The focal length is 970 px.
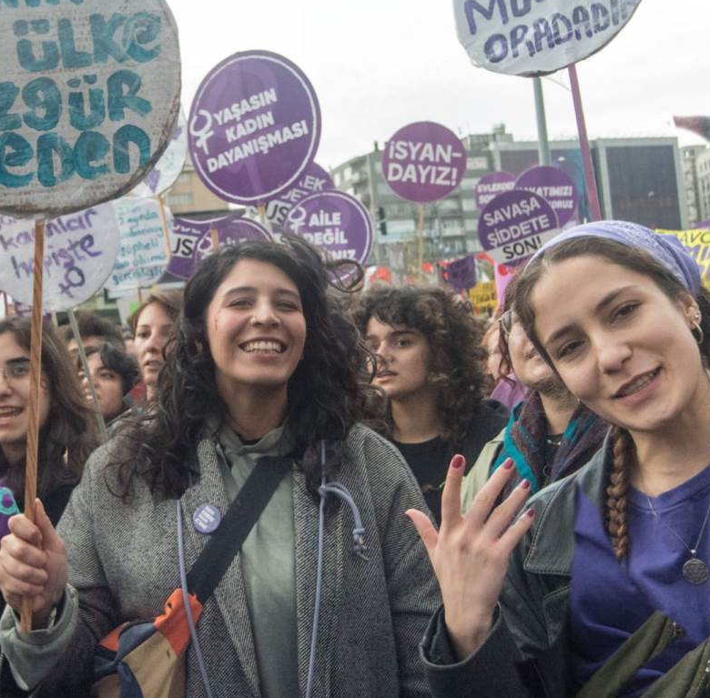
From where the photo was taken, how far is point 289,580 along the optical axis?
2.17 meters

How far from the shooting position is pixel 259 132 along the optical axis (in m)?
5.98

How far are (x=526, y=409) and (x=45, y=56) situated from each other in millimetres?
1832

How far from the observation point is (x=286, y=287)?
2.55m

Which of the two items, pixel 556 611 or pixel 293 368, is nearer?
pixel 556 611

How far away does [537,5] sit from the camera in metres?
3.56

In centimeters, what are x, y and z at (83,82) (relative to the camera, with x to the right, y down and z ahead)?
(-61, -60, 223)

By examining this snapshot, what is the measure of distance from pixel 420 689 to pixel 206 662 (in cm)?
49

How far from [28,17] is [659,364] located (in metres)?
1.56

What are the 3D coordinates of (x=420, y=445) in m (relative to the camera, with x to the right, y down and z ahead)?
(0.27, 0.39, 3.91)

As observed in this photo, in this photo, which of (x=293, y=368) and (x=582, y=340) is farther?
(x=293, y=368)

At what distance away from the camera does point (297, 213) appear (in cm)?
848

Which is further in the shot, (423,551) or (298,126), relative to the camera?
(298,126)

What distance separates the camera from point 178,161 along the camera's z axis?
881cm

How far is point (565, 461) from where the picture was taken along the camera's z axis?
2.64 meters

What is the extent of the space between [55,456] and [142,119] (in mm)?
1322

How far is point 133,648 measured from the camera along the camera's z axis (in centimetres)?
208

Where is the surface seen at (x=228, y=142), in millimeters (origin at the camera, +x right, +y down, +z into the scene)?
(-772, -1263, 6015)

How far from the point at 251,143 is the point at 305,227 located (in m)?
2.40

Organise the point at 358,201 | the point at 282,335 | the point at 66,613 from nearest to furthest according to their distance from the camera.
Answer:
the point at 66,613, the point at 282,335, the point at 358,201

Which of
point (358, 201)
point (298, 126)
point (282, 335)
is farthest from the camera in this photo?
point (358, 201)

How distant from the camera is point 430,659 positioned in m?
1.59

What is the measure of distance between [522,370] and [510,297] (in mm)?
1293
